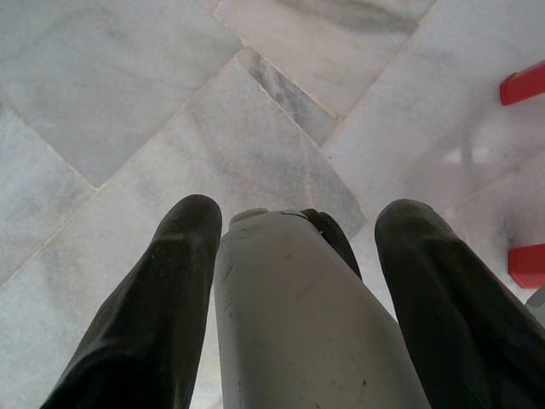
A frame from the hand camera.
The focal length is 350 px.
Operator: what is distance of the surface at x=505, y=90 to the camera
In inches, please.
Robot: 21.5
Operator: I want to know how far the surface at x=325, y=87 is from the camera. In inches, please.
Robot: 21.3
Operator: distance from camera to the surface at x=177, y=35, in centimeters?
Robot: 53.5
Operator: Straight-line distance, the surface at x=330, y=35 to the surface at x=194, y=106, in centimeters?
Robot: 24.3
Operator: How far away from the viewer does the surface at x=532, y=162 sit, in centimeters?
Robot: 54.6
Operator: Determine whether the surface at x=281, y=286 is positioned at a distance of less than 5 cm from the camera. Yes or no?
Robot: no
